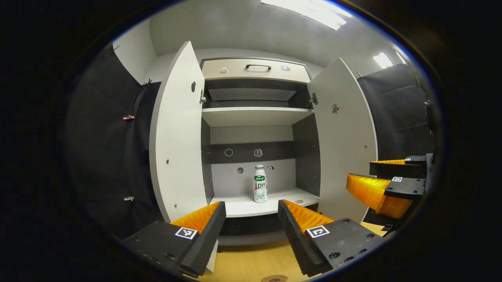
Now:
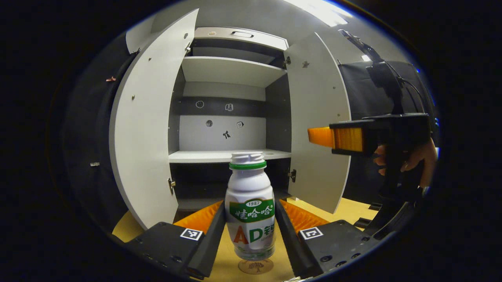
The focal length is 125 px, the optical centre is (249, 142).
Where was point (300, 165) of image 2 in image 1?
[327, 208]
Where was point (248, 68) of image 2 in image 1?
[272, 114]
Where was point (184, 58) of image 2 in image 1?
[203, 111]
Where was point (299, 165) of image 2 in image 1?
[326, 208]
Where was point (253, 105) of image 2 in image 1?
[282, 148]
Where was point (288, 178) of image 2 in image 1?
hidden
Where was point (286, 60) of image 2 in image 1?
[312, 97]
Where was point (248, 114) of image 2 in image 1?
[277, 157]
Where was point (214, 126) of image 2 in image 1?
[245, 173]
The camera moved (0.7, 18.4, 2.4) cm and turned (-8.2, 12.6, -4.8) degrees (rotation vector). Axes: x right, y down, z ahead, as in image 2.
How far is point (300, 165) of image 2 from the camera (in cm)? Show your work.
Match in image 1: (327, 208)
Lens distortion: too large to triangulate
Estimated depth ≈ 44.6 cm
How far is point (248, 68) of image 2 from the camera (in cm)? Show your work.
Match in image 1: (272, 114)
Lens distortion: too large to triangulate
Estimated depth ≈ 49.9 cm
